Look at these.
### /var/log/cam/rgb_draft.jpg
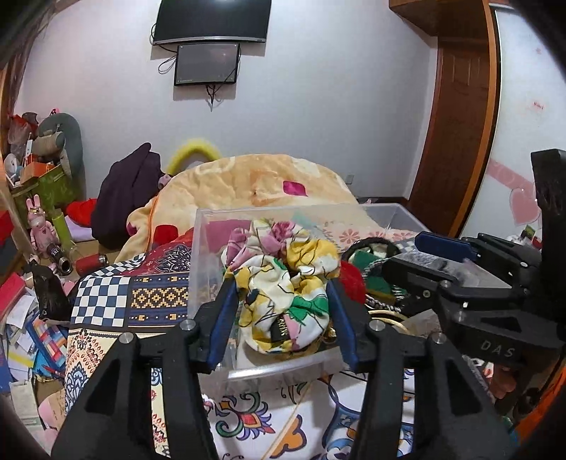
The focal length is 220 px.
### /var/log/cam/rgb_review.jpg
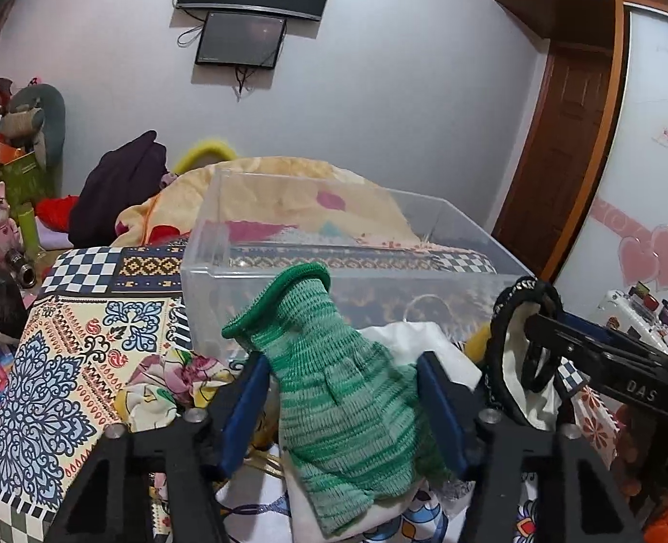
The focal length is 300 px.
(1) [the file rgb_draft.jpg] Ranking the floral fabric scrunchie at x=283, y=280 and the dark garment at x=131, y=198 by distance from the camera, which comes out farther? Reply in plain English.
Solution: The dark garment is further away.
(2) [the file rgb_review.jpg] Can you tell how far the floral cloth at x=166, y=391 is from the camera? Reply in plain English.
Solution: 131 mm or so.
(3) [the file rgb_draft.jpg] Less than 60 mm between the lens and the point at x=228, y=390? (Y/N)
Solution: N
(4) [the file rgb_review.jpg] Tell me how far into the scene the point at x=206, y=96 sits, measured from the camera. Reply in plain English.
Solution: I'd say 1214 mm.
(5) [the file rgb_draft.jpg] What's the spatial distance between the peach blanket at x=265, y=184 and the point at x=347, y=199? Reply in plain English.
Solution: It's about 315 mm.
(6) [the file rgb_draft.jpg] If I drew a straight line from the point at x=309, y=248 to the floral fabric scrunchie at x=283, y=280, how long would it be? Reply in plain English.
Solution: Approximately 29 mm.
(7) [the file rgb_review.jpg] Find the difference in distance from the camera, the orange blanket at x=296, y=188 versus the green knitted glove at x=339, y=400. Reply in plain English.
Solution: The orange blanket at x=296, y=188 is 187 mm farther back.
